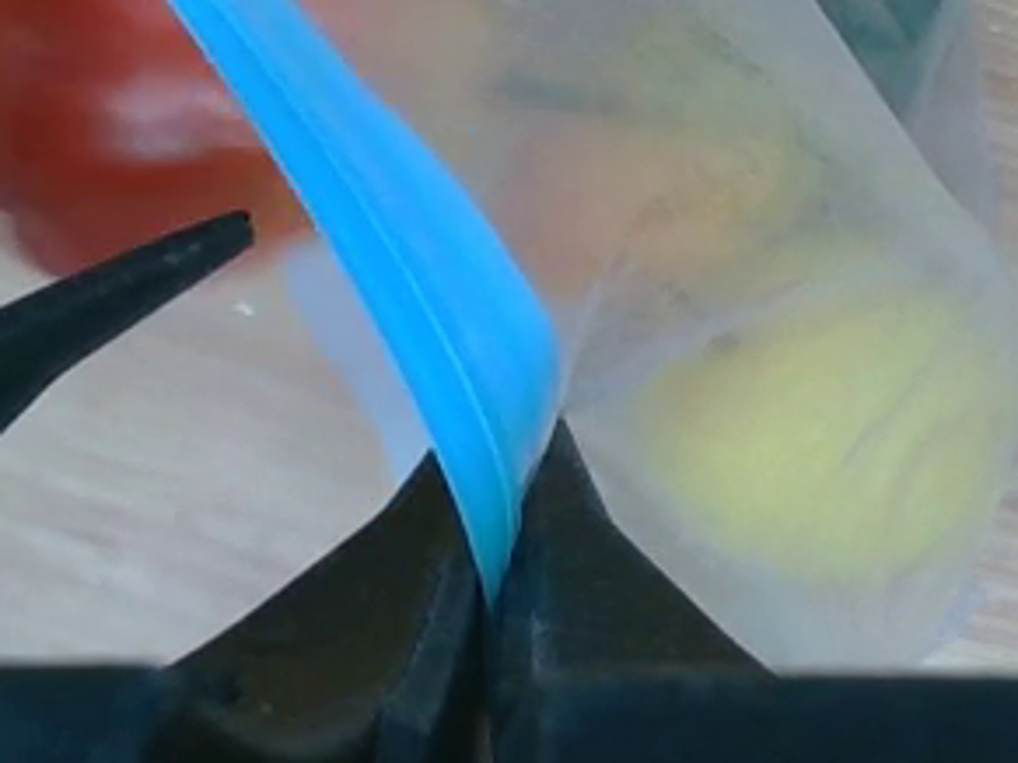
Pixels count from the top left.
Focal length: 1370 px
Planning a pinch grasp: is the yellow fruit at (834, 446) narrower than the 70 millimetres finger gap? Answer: Nope
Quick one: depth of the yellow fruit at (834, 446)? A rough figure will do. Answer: Approx. 379 millimetres
